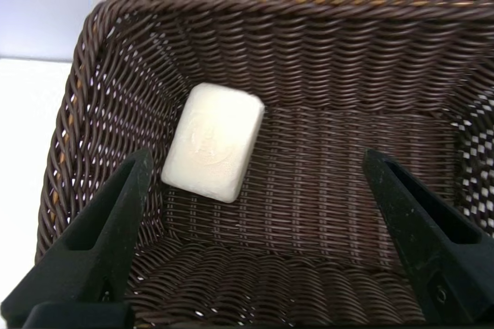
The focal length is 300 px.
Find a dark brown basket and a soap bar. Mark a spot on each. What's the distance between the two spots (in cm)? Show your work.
Dark brown basket: pixel (391, 76), depth ≈ 20.8 cm
Soap bar: pixel (205, 168), depth ≈ 23.5 cm
Difference in the image plane ≈ 14.9 cm
Depth difference = 23.5 - 20.8 = 2.7 cm
Total distance = sqrt(difference in the image plane^2 + depth difference^2) = sqrt(14.9^2 + 2.7^2) = 15.1 cm
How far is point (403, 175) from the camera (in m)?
0.10
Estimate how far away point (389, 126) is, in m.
0.24
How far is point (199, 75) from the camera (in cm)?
24.3
